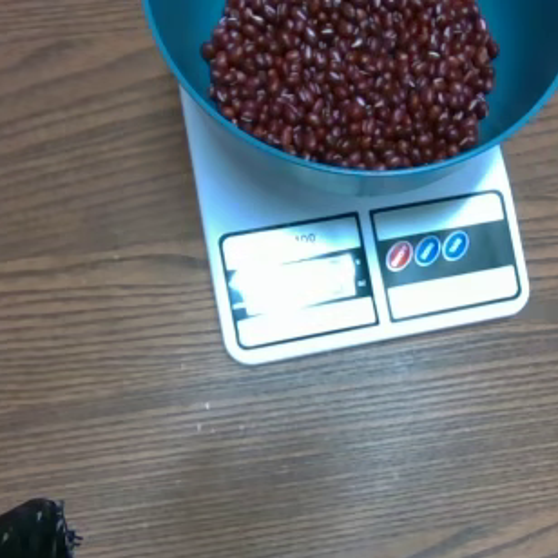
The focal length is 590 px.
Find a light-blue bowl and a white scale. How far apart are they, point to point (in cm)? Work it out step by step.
Light-blue bowl: pixel (533, 26), depth: about 25.1 cm
White scale: pixel (345, 272), depth: about 28.6 cm
Offset across the image: about 13.1 cm
Depth offset = 28.6 - 25.1 = 3.5 cm
Straight-line distance = sqrt(offset across the image^2 + depth offset^2) = sqrt(13.1^2 + 3.5^2) = 13.6 cm
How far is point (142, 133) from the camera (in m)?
0.31
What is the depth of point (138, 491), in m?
0.28
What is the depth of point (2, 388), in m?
0.28
